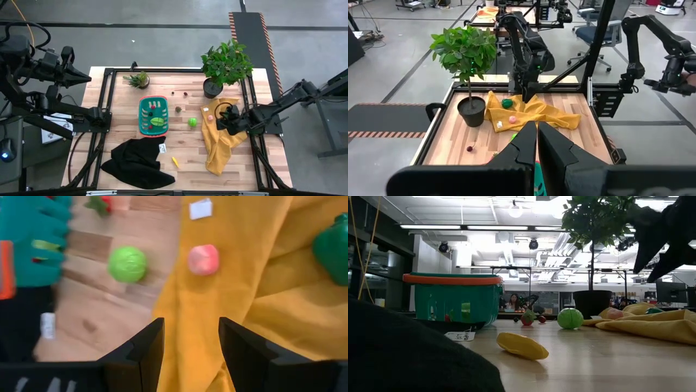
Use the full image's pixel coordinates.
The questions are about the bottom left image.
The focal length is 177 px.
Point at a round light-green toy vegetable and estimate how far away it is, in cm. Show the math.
Pixel: (128, 264)
Edge pixels: (107, 264), (147, 264)
Apparent span = 147 - 107 = 40 px
Real span: about 5.0 cm
Distance from the camera = focal length * real span / apparent span = 177 * 5.0 / 40 = 22.1 cm
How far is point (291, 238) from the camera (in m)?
0.17
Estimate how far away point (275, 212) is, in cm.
15.0
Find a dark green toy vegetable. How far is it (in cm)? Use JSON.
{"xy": [333, 247], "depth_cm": 13.5}
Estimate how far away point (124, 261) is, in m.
0.22
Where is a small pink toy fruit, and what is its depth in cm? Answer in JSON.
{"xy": [204, 259], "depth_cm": 17.2}
